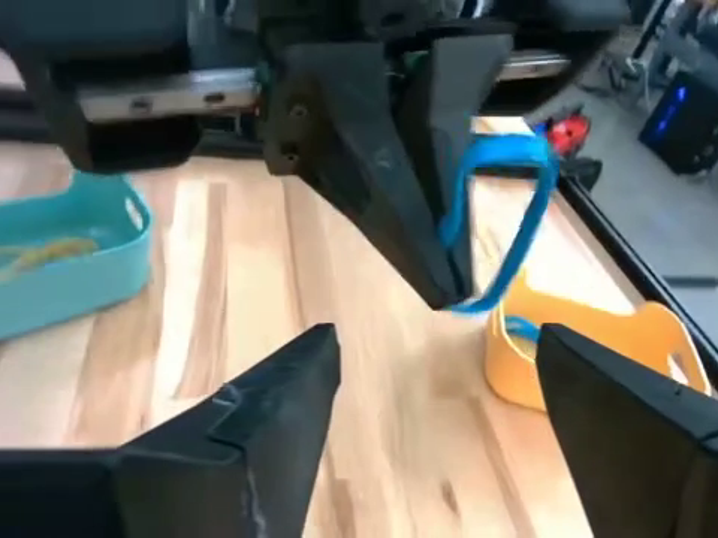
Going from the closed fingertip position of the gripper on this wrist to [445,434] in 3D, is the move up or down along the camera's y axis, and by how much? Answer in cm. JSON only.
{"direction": "down", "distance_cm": 9.5}

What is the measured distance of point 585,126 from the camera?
2.01 metres

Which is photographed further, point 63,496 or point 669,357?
point 669,357

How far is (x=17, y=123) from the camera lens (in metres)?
0.46

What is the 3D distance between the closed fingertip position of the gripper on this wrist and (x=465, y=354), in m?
0.28

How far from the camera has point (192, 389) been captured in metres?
0.32

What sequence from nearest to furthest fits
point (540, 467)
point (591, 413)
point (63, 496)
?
point (63, 496), point (591, 413), point (540, 467)

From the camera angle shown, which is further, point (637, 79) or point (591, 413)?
point (637, 79)

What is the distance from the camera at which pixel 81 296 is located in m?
0.33

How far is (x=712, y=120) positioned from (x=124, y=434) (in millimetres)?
3325

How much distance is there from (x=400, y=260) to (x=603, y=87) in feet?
14.26

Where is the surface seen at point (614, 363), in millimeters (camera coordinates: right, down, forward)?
(44, 16, 80)

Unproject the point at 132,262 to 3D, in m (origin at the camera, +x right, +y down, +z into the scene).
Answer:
(-0.149, -0.005, 0.336)

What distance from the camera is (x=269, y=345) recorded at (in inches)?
14.00

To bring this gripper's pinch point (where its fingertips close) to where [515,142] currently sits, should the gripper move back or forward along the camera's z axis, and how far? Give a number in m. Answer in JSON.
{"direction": "forward", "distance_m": 0.019}

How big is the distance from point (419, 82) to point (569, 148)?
6.679 feet

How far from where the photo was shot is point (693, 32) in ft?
10.42

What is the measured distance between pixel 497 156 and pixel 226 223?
13.77 inches

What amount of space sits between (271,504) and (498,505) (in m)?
0.28

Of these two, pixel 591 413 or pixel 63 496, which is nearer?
pixel 63 496

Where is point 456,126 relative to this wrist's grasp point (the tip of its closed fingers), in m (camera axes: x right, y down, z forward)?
(0.009, -0.061, 0.036)

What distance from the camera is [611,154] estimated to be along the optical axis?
287.8cm

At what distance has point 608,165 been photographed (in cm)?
275.9

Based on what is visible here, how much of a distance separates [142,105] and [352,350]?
257mm

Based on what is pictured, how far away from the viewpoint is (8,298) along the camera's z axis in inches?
11.68

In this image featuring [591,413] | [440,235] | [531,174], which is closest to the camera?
[591,413]

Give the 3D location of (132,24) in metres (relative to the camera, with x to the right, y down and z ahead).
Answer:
(-0.051, -0.055, 0.113)
